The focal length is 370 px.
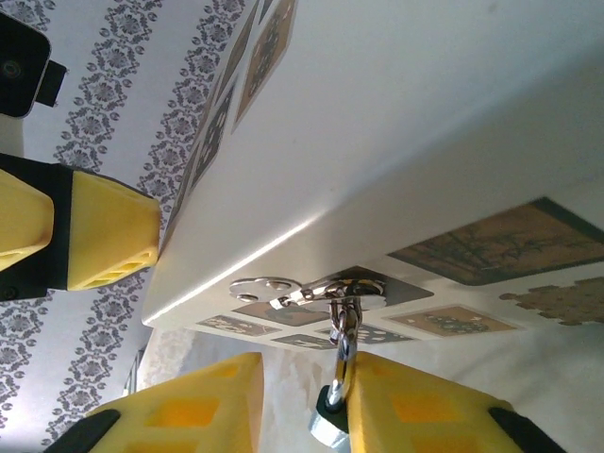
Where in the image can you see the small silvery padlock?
(330, 422)

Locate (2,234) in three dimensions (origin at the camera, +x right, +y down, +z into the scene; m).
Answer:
(-0.089, 0.001, 0.108)

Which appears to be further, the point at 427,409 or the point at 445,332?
the point at 445,332

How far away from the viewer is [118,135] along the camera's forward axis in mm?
634

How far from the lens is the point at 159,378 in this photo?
1.545 ft

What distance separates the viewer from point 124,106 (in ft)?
2.06

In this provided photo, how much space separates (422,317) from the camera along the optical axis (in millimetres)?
101

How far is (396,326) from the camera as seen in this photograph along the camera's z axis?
0.11 metres

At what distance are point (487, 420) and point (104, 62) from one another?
0.72 metres

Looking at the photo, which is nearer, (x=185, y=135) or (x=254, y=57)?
(x=254, y=57)

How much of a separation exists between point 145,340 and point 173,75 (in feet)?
1.62

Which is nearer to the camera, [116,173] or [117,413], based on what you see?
[117,413]

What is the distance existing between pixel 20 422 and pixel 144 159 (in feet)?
1.68

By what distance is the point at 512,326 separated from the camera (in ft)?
0.33

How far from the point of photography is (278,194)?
6.6 centimetres

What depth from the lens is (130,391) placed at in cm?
63.7

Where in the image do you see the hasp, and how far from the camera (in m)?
[311, 288], 0.083 m

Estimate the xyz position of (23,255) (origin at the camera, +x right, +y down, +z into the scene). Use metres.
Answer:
(-0.087, 0.008, 0.115)
